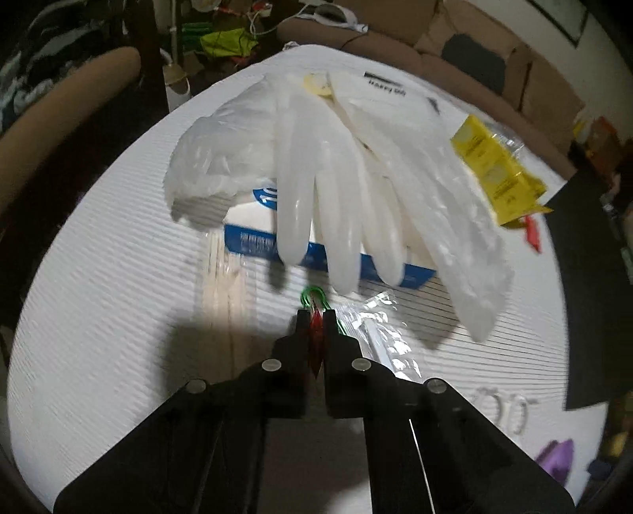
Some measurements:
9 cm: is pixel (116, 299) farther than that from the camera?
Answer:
yes
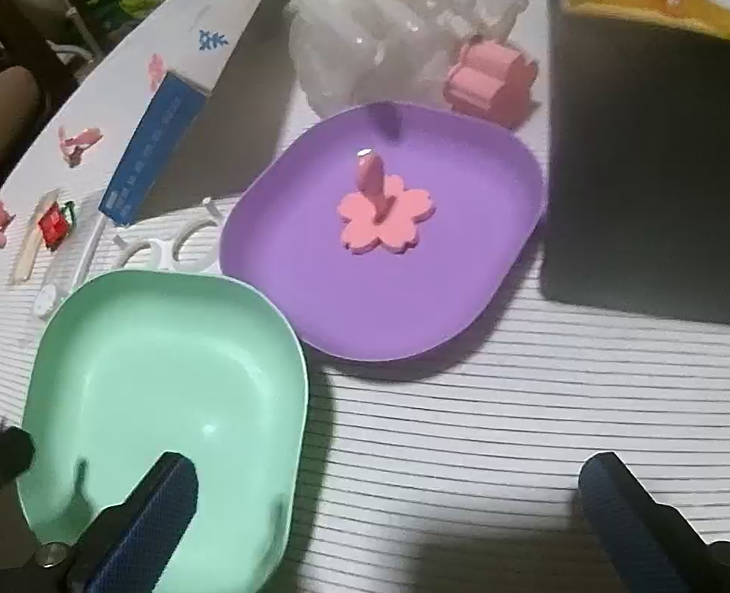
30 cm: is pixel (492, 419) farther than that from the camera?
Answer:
no
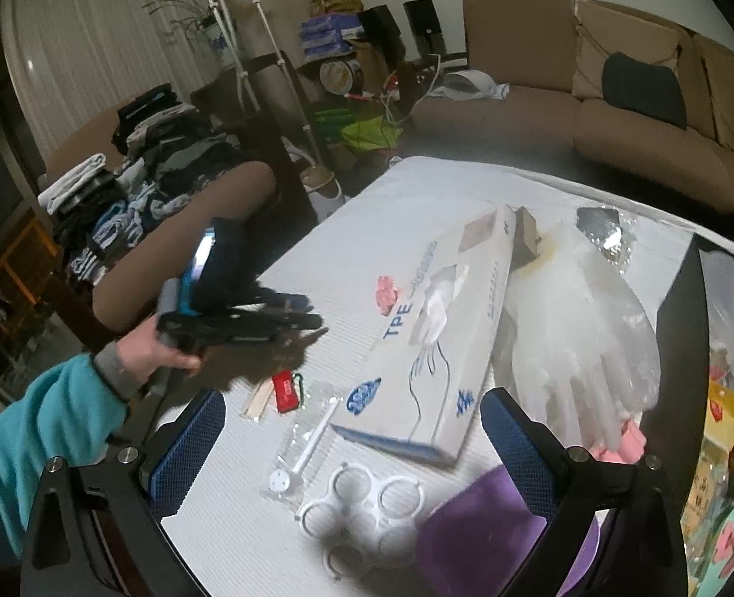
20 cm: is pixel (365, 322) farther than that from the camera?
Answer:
yes
